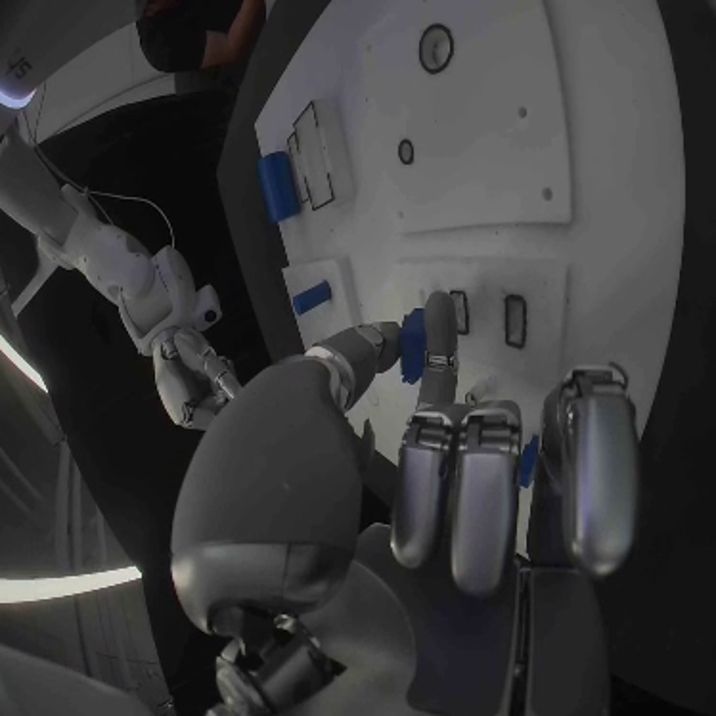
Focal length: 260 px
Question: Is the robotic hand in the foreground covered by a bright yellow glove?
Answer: No, it is not.

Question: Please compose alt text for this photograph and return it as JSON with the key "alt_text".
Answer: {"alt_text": "A robotic hand grips an object above a white work surface with outlined shapes, while a white robotic arm is visible to the left."}

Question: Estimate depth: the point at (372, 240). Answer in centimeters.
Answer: The point at (372, 240) lies at roughly 20.7cm from the camera.

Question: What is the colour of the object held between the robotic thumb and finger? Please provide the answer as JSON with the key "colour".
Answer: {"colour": "blue"}

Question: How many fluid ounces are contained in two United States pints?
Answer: 32 fluid ounces.

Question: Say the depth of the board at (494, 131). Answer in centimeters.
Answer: The image puts the board at (494, 131) at a depth of 9.3cm.

